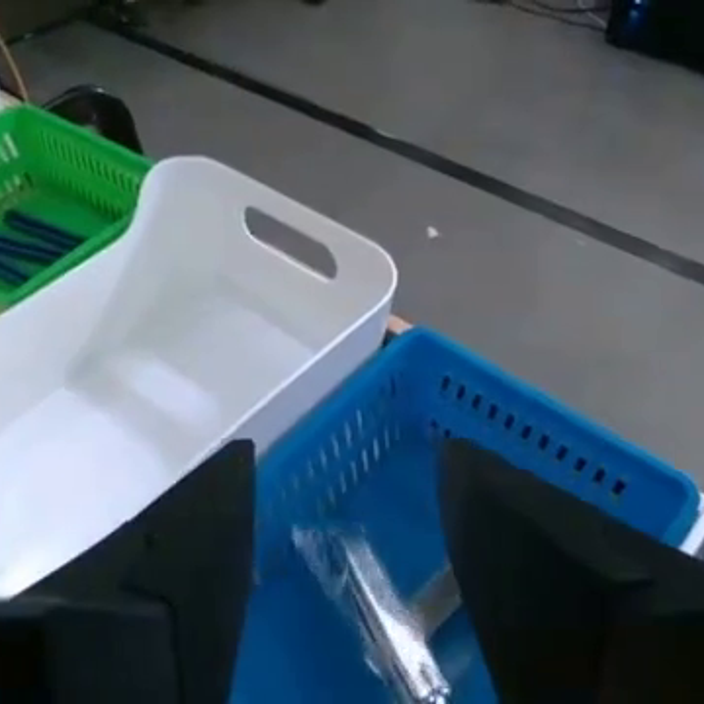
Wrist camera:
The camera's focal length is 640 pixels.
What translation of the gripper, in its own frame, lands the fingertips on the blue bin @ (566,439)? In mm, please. You'd move 84 millimetres right, 51 millimetres down and 101 millimetres forward.
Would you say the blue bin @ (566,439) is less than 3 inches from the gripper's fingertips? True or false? false
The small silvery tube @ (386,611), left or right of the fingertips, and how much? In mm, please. It comes to 21 millimetres right.
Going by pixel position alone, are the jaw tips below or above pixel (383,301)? The jaw tips appear below pixel (383,301) in the image.
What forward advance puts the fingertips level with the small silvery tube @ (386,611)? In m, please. 0.084 metres in the pointing direction.
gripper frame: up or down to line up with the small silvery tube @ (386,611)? Move down.
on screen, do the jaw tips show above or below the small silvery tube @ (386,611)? The jaw tips appear above the small silvery tube @ (386,611) in the picture.
